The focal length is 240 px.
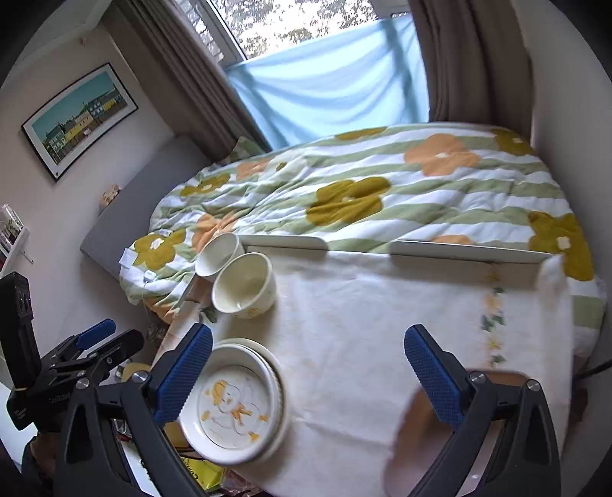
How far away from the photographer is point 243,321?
0.385 m

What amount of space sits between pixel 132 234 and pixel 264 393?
1229 mm

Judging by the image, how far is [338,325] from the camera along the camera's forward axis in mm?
315

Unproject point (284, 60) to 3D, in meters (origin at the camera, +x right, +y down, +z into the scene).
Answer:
(-0.128, -1.168, 0.993)

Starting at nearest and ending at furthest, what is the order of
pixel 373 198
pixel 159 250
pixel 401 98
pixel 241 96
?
pixel 373 198 < pixel 159 250 < pixel 401 98 < pixel 241 96

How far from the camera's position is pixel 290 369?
0.298 meters

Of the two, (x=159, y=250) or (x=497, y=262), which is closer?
(x=497, y=262)

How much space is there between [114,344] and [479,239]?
2.300 ft

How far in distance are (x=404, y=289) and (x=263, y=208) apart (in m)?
0.750

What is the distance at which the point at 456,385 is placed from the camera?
6.1 centimetres

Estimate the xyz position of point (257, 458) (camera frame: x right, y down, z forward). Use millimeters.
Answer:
(-59, 240, 206)

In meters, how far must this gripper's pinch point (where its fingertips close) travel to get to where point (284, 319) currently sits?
0.236

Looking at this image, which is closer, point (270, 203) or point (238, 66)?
point (270, 203)

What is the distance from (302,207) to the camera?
32.49 inches

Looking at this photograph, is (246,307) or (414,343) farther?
(246,307)

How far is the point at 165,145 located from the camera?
1.264 meters

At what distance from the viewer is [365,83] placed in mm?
1011

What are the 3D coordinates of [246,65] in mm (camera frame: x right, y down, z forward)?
(-373, -1215, 1051)

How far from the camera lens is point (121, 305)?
1019 mm

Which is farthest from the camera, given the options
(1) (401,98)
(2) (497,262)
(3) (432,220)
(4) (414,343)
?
(1) (401,98)

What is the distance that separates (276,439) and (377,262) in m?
0.284

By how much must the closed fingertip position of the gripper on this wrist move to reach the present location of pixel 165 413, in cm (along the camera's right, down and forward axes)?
(-5.2, 1.9, -6.9)

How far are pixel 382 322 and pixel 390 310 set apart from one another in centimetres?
2.0

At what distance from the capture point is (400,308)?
0.294 meters

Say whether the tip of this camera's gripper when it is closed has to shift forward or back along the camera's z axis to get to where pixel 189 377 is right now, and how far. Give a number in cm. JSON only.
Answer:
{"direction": "back", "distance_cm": 4.7}

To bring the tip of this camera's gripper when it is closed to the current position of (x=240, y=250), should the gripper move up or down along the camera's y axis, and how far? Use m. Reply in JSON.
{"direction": "up", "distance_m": 0.056}

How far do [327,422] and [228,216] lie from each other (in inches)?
37.65
